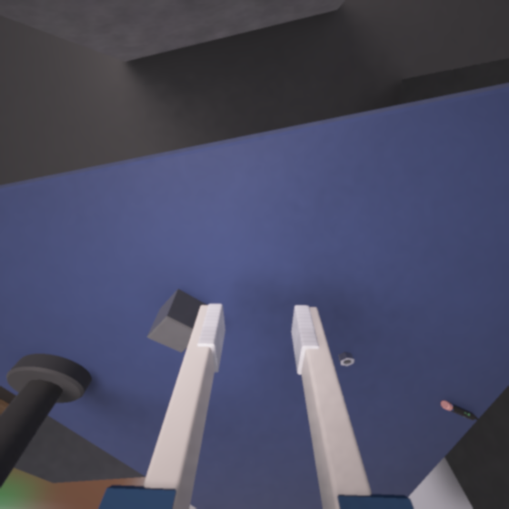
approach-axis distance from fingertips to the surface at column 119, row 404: 0.07 m
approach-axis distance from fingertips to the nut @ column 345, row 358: 0.07 m
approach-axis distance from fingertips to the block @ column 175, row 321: 0.03 m
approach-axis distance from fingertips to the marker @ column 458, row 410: 0.08 m
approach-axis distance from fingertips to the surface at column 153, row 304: 0.06 m
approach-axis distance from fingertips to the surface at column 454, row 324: 0.08 m
